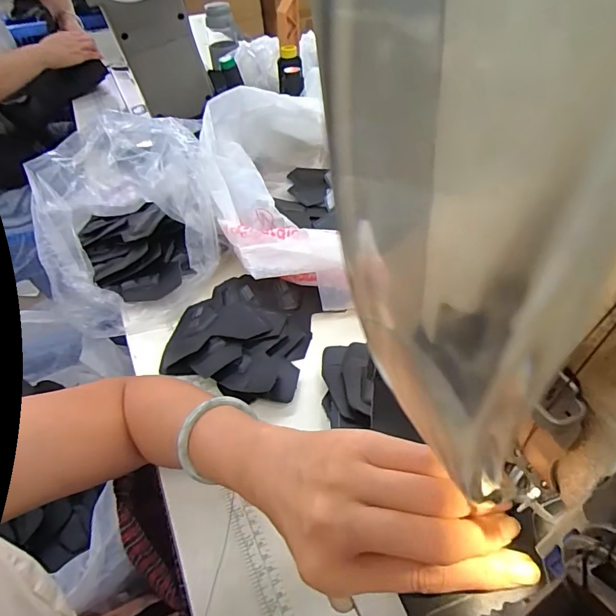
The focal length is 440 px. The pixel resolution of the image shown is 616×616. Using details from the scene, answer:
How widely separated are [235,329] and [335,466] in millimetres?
331

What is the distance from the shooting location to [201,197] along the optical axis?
53.4cm

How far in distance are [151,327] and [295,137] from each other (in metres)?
0.430

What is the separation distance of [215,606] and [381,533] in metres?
0.243

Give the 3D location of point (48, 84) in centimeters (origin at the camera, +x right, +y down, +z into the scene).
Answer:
(-62.9, -54.2, 107.5)

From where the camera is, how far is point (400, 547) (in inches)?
6.60

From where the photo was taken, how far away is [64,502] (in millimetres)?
639

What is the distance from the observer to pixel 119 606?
522 mm

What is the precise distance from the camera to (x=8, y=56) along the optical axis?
2.994 feet

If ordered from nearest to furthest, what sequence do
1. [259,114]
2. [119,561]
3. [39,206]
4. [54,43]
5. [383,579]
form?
1. [383,579]
2. [119,561]
3. [39,206]
4. [259,114]
5. [54,43]

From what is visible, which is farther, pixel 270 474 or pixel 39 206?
pixel 39 206

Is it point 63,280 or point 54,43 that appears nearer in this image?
point 63,280

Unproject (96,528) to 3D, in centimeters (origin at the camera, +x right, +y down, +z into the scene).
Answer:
(-25.2, 26.3, 52.9)

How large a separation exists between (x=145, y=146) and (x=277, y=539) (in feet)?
1.507

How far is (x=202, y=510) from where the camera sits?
38.8cm

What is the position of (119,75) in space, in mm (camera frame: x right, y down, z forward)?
(-498, -616, 1172)

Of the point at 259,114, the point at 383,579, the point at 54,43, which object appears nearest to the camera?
the point at 383,579

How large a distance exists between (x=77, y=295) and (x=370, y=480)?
1.560ft

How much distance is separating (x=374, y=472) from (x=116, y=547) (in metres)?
0.455

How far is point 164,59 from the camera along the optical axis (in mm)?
861

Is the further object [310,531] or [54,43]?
[54,43]

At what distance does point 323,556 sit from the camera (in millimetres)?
172

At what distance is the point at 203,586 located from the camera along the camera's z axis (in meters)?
0.351
